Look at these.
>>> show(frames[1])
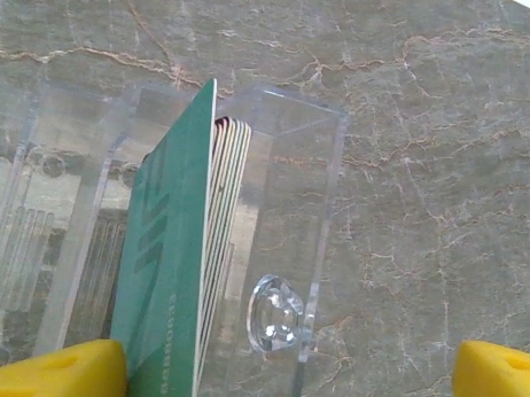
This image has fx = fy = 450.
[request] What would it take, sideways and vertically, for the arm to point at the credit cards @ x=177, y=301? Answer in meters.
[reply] Shift it 0.022 meters to the left and 0.017 meters up.
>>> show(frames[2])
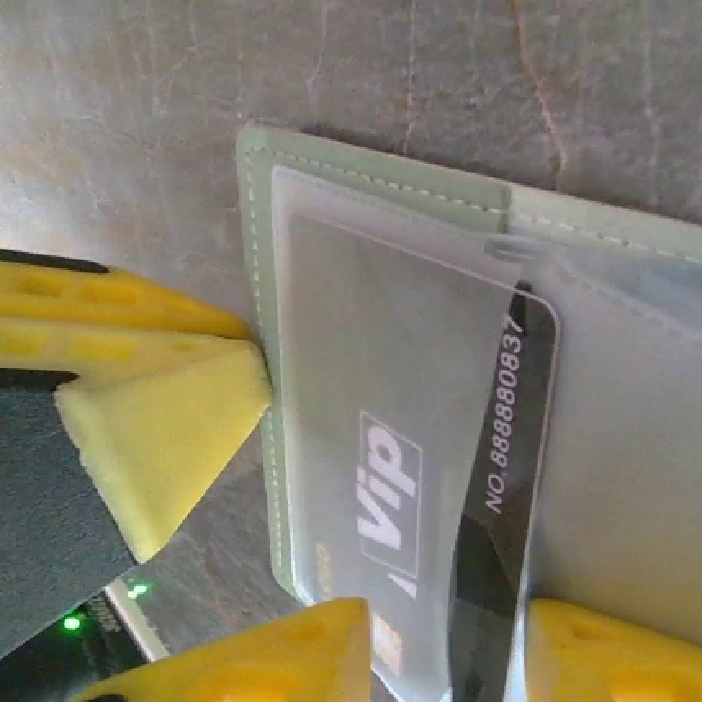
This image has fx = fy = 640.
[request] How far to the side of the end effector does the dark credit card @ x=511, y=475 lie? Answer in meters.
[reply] Close to 0.009 meters to the right.
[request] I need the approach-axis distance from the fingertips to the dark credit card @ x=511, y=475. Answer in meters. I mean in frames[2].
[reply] Approx. 0.009 meters.
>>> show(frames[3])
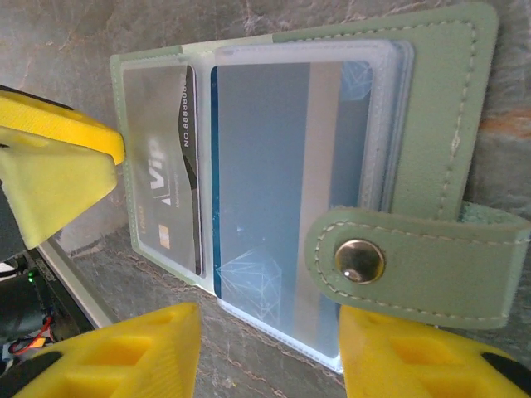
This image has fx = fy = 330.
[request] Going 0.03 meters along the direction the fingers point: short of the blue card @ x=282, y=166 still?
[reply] no
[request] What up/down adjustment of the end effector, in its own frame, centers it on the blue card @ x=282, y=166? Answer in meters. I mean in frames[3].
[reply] Go 0.040 meters up.
